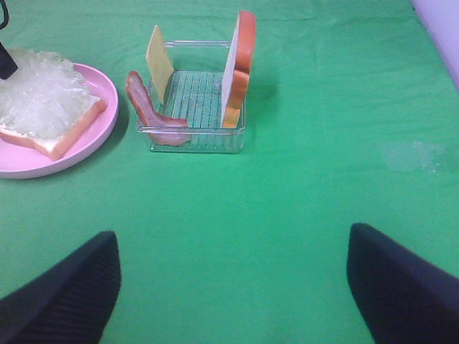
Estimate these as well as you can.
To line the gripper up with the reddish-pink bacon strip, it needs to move 10.3 centimetres to the left.
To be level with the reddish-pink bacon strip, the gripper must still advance 33.4 centimetres.
